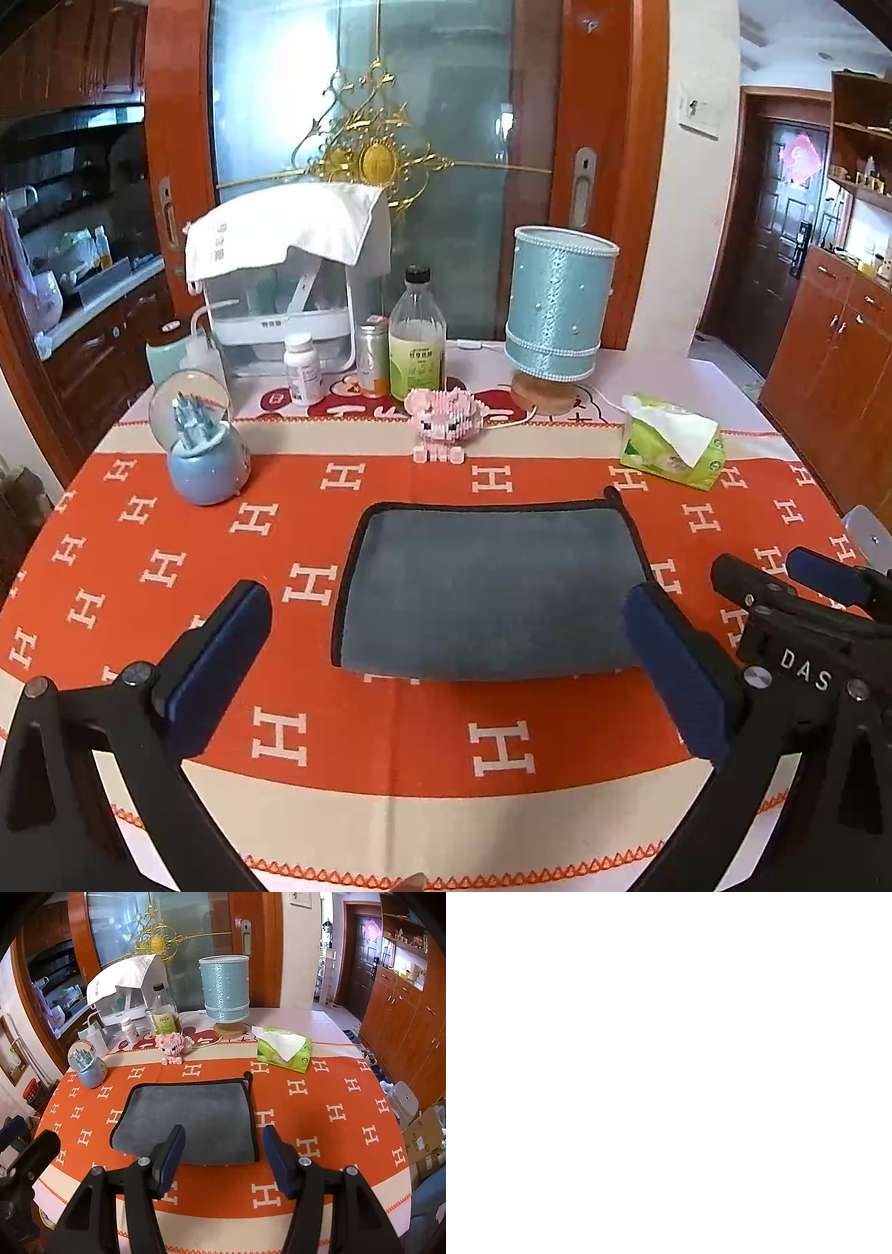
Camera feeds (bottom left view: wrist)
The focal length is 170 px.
Measured from the camera, the orange H-patterned tablecloth at column 334, row 1114 is 12 in away.
Measured from the camera, pixel column 322, row 984 is 86 in away.
Measured from the camera, pixel column 359, row 1042 is 63 in away.
